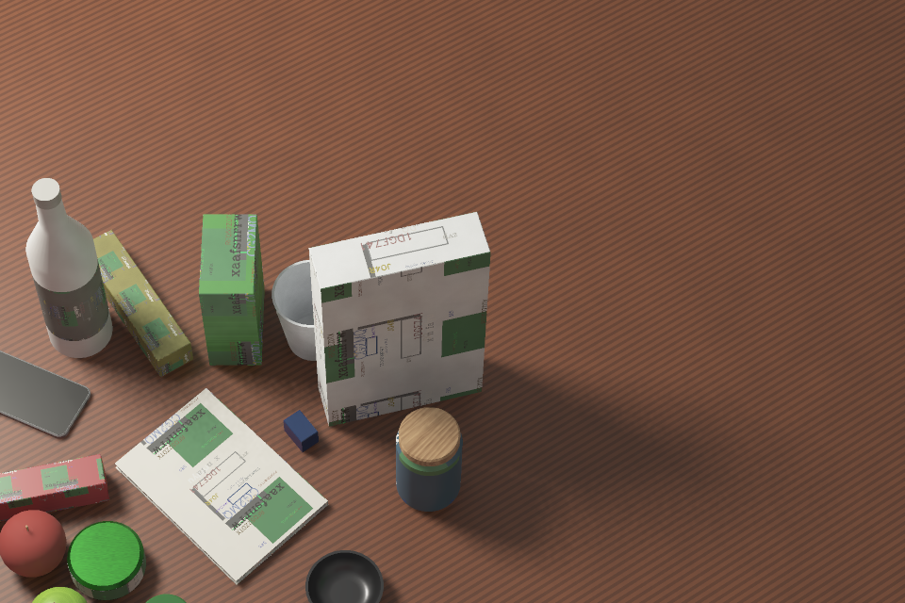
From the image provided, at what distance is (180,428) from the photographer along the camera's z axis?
8.317 ft

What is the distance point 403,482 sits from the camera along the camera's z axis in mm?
2460

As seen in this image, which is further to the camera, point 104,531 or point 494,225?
point 494,225

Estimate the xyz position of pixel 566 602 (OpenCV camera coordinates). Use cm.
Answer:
(12.7, 33.7, 244.3)

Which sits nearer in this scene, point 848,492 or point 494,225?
point 848,492

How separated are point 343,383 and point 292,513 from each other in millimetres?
159

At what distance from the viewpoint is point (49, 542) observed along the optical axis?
2.403 meters

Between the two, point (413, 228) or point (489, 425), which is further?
point (489, 425)

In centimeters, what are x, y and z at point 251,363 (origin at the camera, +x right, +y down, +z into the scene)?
(-23.9, 7.3, 258.8)

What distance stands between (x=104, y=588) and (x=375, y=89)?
2.524 ft

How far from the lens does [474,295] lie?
7.825ft

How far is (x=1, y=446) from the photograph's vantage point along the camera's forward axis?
2.531 m

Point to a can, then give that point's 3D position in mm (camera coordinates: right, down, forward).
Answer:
(106, 560), at (-383, 287, 2421)

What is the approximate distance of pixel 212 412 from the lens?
2.547m

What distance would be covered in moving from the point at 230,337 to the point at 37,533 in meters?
0.322

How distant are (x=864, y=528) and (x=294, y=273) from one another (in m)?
0.722

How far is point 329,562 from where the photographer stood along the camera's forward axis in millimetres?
2446

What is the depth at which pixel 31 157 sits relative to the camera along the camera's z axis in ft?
8.997
